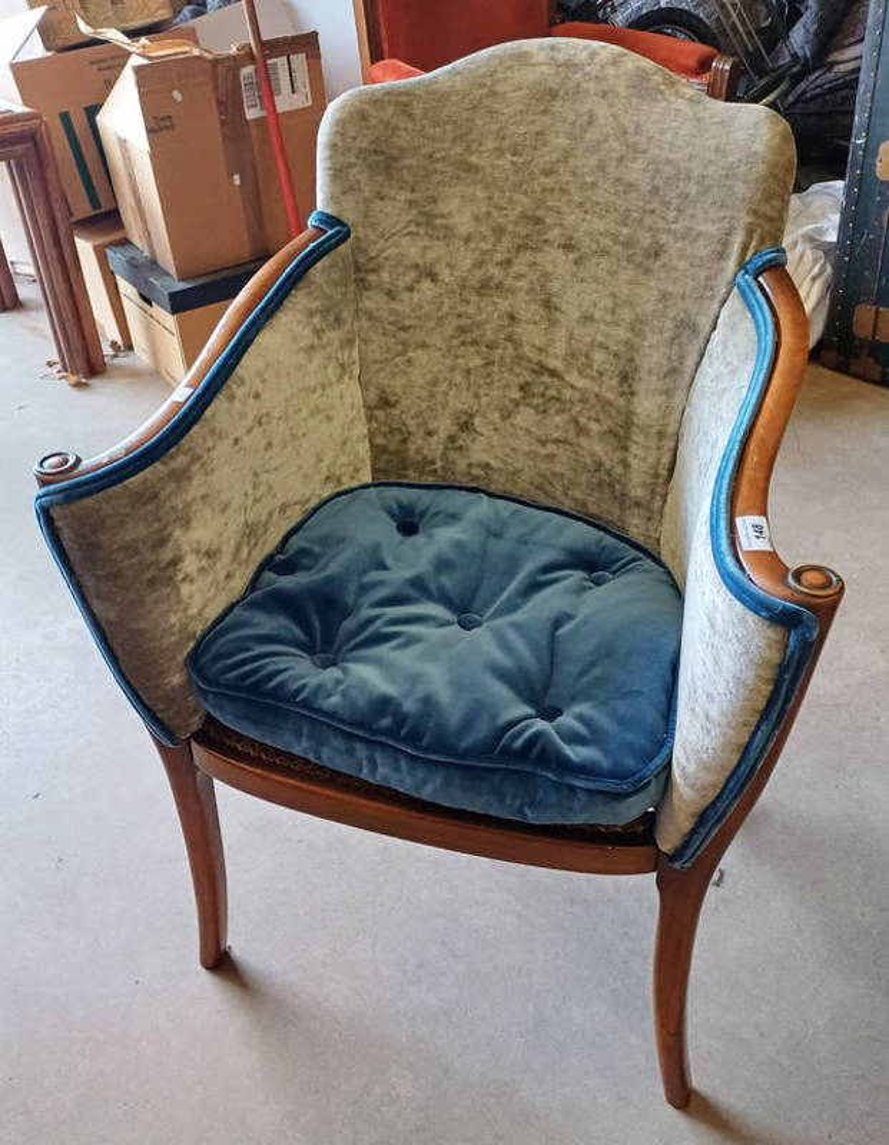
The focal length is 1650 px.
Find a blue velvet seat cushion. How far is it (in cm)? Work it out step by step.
Pixel: (455, 656)
Endpoints: (219, 617), (670, 690)
Apparent size = sqrt((670 - 219)**2 + (690 - 617)**2) = 457 px
Physical size ~ 42.2 cm
Depth = focal length * physical size / apparent size = 1650 * 42.2 / 457 = 152.4 cm
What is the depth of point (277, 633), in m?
1.556
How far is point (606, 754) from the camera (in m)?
1.420
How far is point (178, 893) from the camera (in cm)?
183.8
